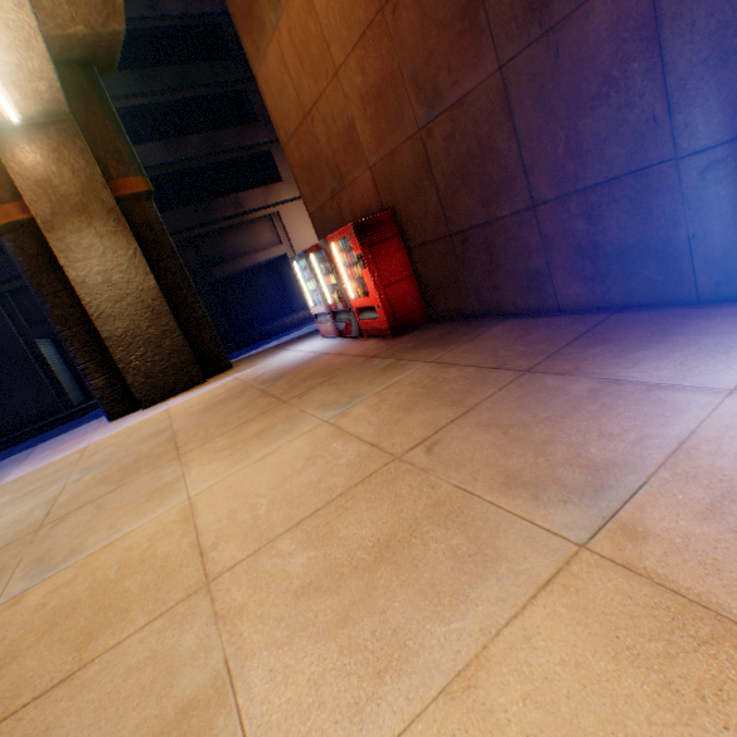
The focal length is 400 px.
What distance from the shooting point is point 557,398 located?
9.93 ft

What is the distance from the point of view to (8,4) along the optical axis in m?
5.49

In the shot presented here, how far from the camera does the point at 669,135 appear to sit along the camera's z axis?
3.32m

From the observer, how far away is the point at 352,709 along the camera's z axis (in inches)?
58.7

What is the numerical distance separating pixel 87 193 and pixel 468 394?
938 centimetres

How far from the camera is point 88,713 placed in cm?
193

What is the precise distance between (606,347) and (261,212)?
2097cm

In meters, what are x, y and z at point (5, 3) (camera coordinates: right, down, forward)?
(-4.85, -4.90, 5.46)

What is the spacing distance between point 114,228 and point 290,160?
4.16 m

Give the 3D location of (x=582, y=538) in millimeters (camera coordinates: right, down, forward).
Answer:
(963, 762, 1797)

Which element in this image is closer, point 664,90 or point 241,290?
point 664,90

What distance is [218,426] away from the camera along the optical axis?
5.81 m

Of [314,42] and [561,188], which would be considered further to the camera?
[314,42]

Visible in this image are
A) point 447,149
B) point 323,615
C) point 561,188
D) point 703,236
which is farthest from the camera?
point 447,149

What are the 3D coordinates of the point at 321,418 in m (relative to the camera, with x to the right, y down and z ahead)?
(-0.52, 0.56, 4.52)

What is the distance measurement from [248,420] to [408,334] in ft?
9.78

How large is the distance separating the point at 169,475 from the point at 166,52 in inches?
916

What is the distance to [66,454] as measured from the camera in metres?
7.96

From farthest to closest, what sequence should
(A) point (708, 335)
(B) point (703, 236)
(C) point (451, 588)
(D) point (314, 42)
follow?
(D) point (314, 42) > (B) point (703, 236) > (A) point (708, 335) > (C) point (451, 588)

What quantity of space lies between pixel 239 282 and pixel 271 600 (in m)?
24.1

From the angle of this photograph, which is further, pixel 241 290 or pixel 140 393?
pixel 241 290

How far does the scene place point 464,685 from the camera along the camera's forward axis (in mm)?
1421

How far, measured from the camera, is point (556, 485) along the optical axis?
217cm
